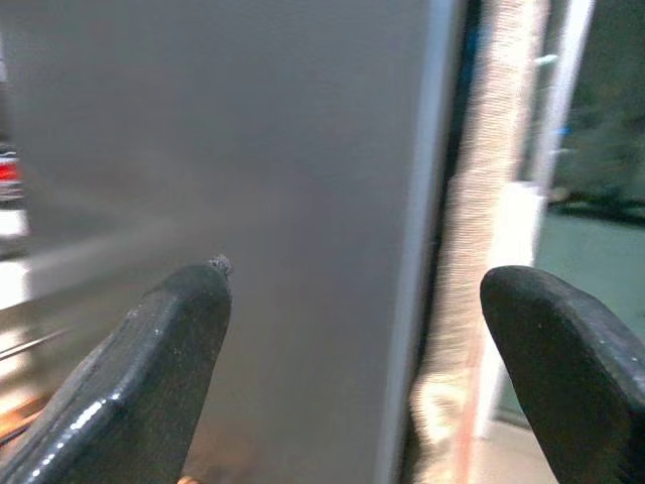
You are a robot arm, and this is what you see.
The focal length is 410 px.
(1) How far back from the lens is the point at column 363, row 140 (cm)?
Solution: About 23.7 centimetres.
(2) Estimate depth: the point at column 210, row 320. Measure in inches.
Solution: It's roughly 3.3 inches from the lens.
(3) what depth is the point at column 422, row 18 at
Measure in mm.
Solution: I'd estimate 211 millimetres.
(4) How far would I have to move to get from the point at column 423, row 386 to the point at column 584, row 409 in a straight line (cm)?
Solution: Close to 22.2 centimetres.
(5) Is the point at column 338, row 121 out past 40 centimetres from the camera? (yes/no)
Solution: no
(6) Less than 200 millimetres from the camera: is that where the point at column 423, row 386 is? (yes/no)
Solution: no
